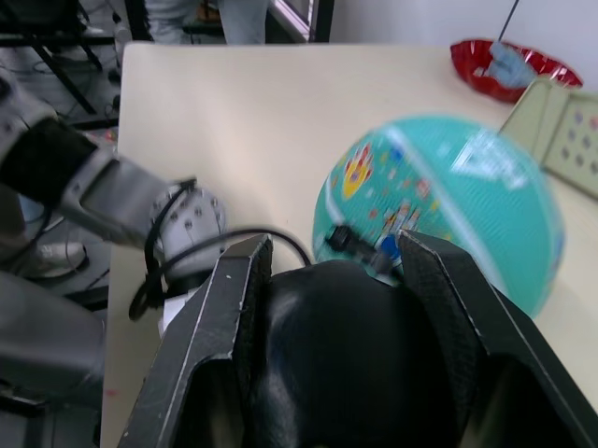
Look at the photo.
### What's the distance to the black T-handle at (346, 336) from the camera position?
7.0 centimeters.

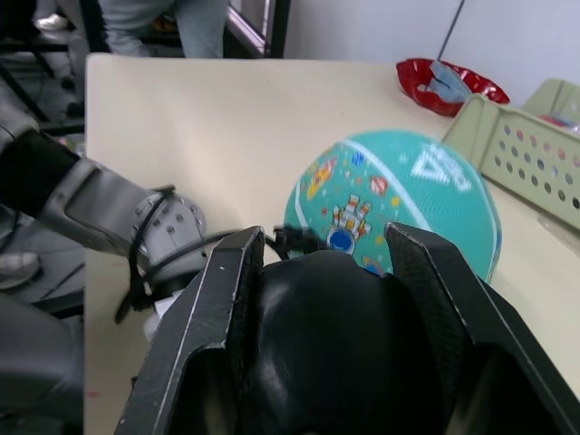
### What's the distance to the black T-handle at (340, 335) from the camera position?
6.9 centimeters.

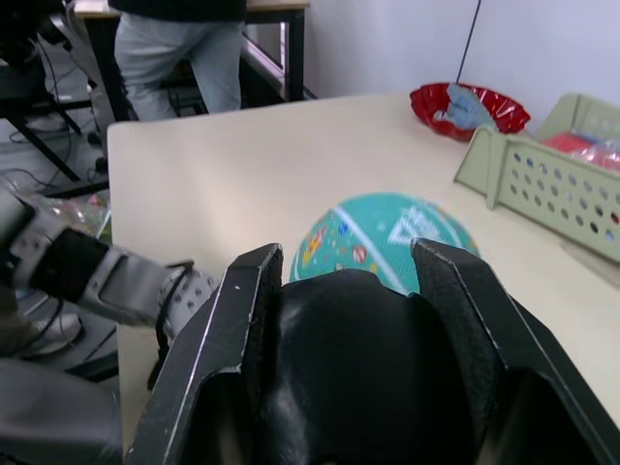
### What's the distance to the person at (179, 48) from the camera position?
119.7 centimeters.

